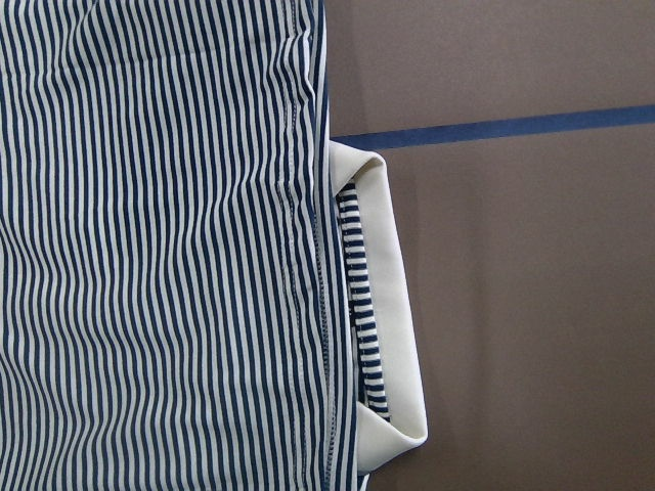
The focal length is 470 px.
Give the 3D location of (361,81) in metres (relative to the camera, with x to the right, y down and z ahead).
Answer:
(0.019, -0.094, 0.275)

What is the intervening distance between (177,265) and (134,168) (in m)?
0.065

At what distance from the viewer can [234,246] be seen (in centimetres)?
27.3

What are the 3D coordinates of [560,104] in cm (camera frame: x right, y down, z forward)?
(12.8, -7.7, 26.2)

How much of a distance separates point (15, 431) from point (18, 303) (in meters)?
0.078

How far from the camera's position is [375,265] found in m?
0.261

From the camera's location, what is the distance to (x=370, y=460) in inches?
10.03

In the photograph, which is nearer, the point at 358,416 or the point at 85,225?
the point at 358,416

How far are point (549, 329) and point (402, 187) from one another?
0.112 m

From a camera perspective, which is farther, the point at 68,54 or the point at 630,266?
the point at 68,54

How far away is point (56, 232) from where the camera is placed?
28.5 centimetres

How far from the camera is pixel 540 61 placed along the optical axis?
0.865ft

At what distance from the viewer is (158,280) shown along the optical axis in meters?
0.276

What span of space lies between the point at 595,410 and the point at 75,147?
0.334 m

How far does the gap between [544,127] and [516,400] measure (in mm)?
151

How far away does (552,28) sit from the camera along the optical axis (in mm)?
263

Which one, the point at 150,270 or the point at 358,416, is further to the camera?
the point at 150,270

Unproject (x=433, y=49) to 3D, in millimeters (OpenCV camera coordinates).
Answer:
(60, -111, 270)

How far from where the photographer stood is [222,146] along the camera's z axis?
27.9cm

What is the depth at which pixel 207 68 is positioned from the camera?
0.278 m

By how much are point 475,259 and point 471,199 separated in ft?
0.109
